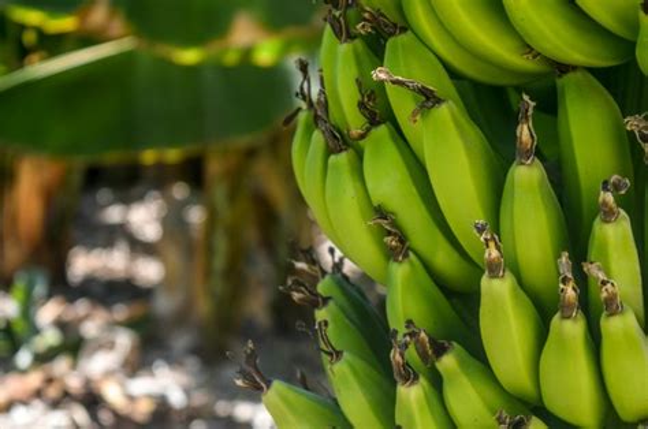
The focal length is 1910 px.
Could you tell me the width of the green banana near (532, 220)? (Unit: centimetres) Number only.
3.6
How far away from the viewer does the green banana near (532, 220) sit? (Unit: centimetres) Number only.
114.3
